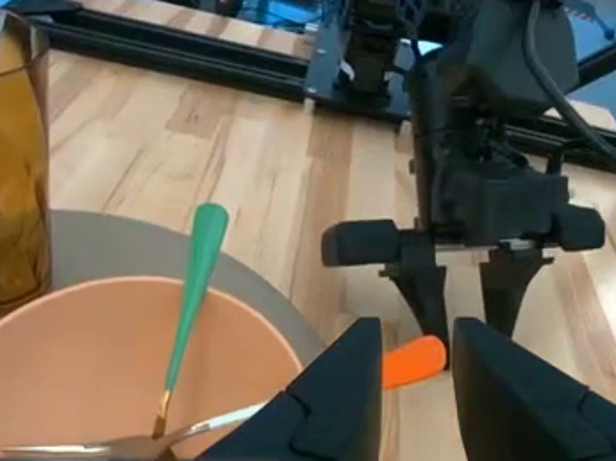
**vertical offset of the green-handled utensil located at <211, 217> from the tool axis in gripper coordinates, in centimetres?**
down: 3.0 cm

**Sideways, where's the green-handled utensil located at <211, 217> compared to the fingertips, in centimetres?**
left: 9.0 cm

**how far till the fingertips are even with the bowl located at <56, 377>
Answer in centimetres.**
roughly 14.1 cm

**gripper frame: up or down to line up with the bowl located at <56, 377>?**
down

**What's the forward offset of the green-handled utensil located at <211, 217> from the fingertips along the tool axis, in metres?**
roughly 0.183 m

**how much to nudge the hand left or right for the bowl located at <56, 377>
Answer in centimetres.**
left: 16.1 cm

